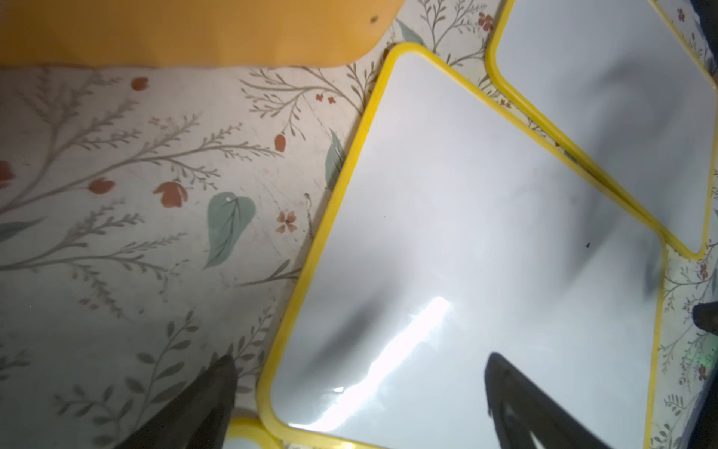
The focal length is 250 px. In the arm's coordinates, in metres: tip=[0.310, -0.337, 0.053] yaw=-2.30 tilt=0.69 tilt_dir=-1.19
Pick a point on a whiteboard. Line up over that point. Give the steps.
Whiteboard: pixel (597, 67)
Spot straight below the gripper: (335, 339)
Gap right in the image ≈ 0.235 m
Gap up in the image ≈ 0.195 m
Image right, in the arm's axes = (cos(yaw), sin(yaw)) = (cos(-2.30), sin(-2.30)) = (-0.666, -0.746)
Image up, in the arm's axes = (-sin(yaw), cos(yaw)) = (0.746, -0.666)
Move = gap right · image right + gap up · image up = 0.235 · (-0.666, -0.746) + 0.195 · (0.746, -0.666) = (-0.011, -0.305) m
New position = tip + move = (0.310, -0.337) + (-0.011, -0.305) = (0.299, -0.642) m
Length of the move = √((-0.011)² + (-0.305)²) = 0.305 m
Already lined up (within 0.02 m)? 0.305 ≥ 0.02, so no
